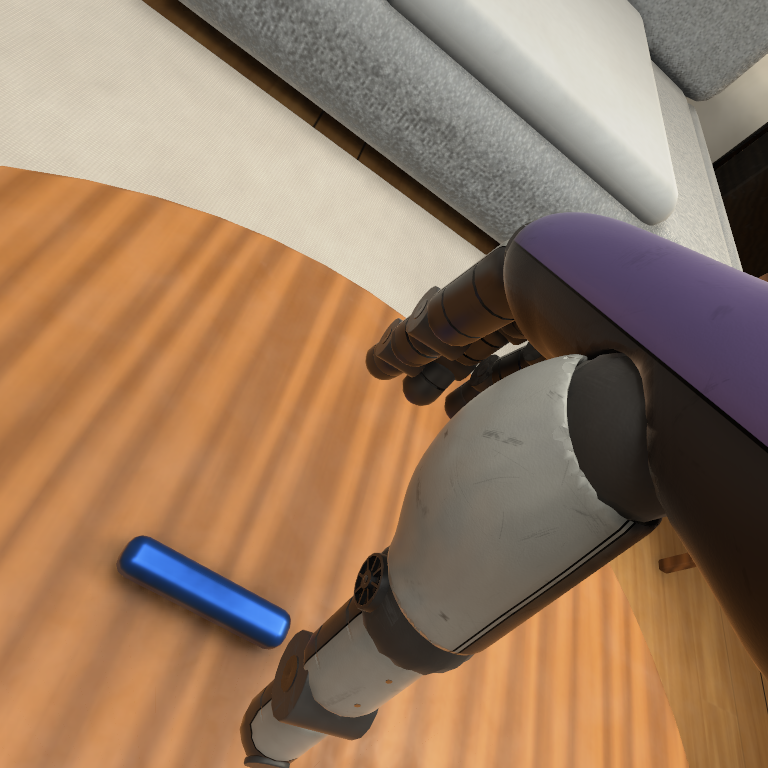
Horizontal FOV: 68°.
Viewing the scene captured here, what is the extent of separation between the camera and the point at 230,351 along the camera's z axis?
0.52 m

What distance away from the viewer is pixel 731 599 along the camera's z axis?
9.3cm

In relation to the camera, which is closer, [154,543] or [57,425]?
[154,543]

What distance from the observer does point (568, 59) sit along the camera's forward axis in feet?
4.82

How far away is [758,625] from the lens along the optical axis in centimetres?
8.9

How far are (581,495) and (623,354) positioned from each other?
36 millimetres

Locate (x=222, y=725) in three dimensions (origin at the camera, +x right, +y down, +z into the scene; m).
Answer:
(-0.108, 0.229, 0.384)

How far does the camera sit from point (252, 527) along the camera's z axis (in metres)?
0.46

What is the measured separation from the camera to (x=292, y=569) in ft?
1.51

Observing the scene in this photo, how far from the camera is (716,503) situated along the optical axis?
0.09 metres

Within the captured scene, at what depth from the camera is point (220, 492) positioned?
17.94 inches

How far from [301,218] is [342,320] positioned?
76.6 centimetres

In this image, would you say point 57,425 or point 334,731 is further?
point 57,425

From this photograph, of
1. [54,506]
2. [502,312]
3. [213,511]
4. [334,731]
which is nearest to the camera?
[334,731]

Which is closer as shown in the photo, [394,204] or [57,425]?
[57,425]

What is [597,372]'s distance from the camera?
0.415 ft

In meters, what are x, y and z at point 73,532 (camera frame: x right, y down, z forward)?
(-0.210, 0.100, 0.387)

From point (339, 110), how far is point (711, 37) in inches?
71.93

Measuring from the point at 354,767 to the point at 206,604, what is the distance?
0.548 ft

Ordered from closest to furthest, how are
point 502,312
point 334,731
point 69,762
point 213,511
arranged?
point 334,731 < point 502,312 < point 69,762 < point 213,511

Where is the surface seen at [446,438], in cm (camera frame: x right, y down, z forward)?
(1.6, 1.4, 14.5)

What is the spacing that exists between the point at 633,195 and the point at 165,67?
1.16 metres

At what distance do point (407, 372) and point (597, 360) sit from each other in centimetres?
19.6
